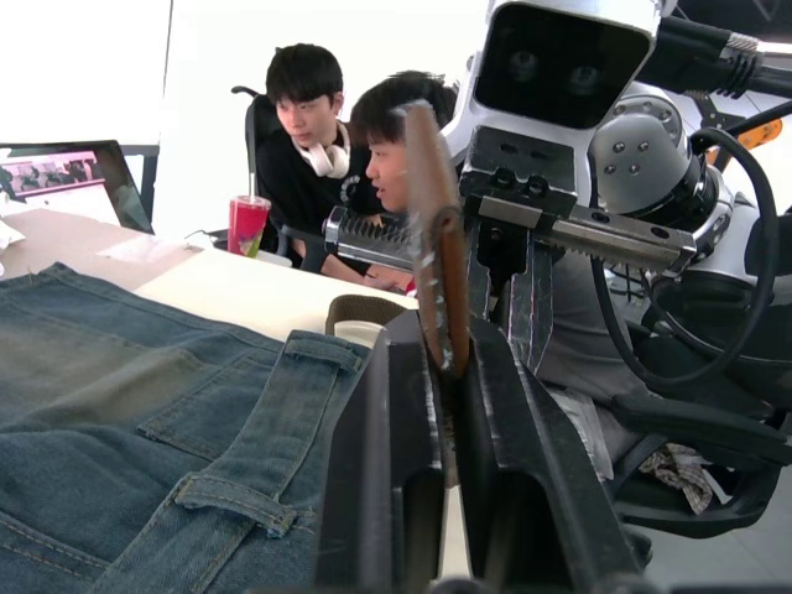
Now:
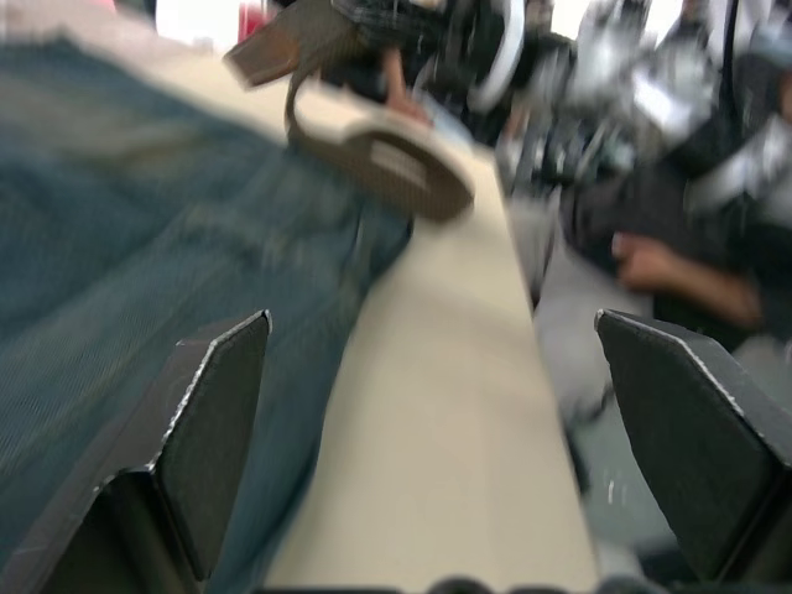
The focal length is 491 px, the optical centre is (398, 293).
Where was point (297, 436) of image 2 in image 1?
out of view
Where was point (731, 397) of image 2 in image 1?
on the gripper
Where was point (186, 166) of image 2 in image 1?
[179, 397]
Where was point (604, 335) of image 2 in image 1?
on the gripper
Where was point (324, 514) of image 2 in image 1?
out of view
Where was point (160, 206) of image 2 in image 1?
[150, 461]
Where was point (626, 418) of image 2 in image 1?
on the gripper
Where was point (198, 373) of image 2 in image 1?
on the gripper
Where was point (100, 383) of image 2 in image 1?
out of view
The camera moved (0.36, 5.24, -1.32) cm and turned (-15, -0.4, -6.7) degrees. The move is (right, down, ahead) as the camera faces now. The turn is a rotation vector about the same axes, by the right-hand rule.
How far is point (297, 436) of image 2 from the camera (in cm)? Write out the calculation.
Match in image 1: out of view, so can't triangulate
Estimated depth ≈ 17.8 cm
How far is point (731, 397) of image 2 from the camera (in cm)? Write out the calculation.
Match in image 1: it moves with the camera, so can't triangulate
Estimated depth ≈ 6.5 cm
